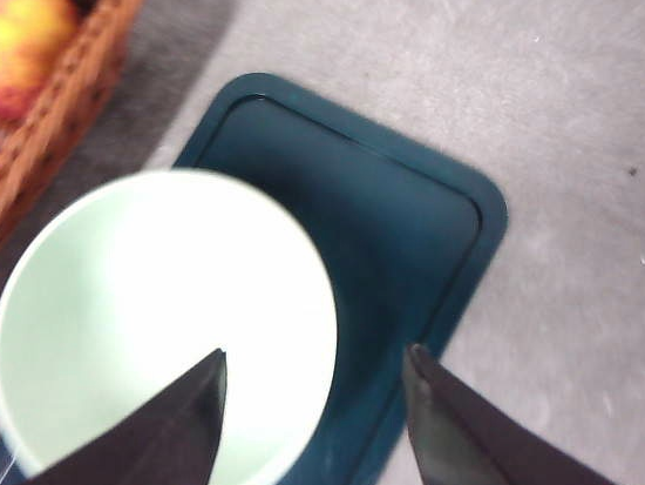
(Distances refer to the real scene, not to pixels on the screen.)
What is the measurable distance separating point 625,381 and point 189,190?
8.07 inches

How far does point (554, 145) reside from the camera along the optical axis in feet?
0.852

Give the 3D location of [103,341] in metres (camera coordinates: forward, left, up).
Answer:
(0.229, 0.095, -0.043)

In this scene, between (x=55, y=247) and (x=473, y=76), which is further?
(x=473, y=76)

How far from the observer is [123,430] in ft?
0.284

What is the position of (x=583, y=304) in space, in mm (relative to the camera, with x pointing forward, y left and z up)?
(245, -119, -28)

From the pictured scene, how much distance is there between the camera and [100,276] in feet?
0.715

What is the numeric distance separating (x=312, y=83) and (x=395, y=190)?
0.237ft

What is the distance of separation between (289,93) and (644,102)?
6.82 inches

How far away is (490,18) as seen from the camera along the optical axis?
274mm

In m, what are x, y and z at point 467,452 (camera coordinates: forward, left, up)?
(0.084, -0.023, -0.033)

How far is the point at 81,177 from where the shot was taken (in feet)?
0.896

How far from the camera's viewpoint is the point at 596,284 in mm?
246

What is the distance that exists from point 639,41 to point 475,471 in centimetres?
26.5

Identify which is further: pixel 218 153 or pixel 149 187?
pixel 218 153

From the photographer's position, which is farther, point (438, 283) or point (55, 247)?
point (438, 283)

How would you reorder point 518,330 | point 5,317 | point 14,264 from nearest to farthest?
point 5,317 → point 518,330 → point 14,264

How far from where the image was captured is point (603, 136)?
0.850 feet

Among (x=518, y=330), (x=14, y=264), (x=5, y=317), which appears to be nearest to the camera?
(x=5, y=317)

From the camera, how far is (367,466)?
0.231 meters

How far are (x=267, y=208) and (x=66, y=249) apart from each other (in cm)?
8.0

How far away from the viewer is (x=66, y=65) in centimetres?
21.9
